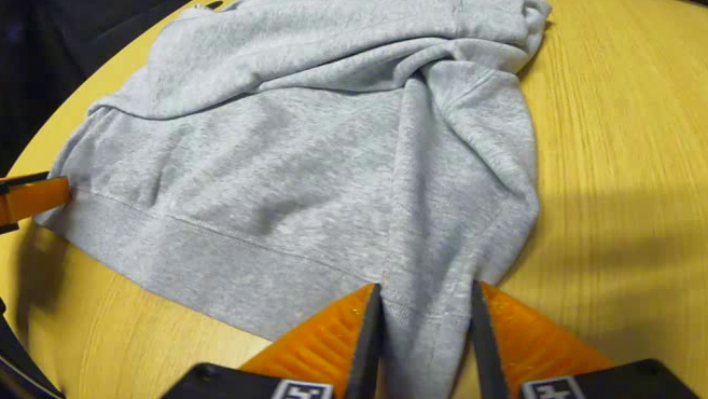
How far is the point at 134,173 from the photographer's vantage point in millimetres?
235

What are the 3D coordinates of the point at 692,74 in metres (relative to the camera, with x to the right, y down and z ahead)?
(0.321, -0.125, 0.189)

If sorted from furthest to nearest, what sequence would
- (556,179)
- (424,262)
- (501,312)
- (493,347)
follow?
1. (556,179)
2. (424,262)
3. (501,312)
4. (493,347)

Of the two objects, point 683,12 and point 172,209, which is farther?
point 683,12

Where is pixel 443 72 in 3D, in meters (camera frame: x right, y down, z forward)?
(0.059, -0.097, 0.213)

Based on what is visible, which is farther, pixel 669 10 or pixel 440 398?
pixel 669 10

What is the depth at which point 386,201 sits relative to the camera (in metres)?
0.190

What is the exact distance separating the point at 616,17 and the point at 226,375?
1.623 feet

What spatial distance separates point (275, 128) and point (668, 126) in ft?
0.966

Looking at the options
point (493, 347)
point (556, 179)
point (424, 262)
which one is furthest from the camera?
point (556, 179)

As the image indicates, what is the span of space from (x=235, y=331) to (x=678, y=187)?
281mm

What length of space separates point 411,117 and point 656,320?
0.201m

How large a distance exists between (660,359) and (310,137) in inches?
10.04

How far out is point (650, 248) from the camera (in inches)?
5.37

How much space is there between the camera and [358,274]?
0.553ft

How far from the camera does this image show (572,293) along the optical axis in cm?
14.1

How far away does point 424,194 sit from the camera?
17.9cm

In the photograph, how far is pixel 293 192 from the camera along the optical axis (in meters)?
0.198

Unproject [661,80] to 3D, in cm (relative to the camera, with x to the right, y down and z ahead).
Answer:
(26.9, -11.2, 19.7)

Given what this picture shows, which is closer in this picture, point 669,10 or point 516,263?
point 516,263

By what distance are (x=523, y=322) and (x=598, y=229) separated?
0.302 ft

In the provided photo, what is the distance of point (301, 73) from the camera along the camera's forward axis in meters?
0.248

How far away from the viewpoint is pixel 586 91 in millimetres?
214
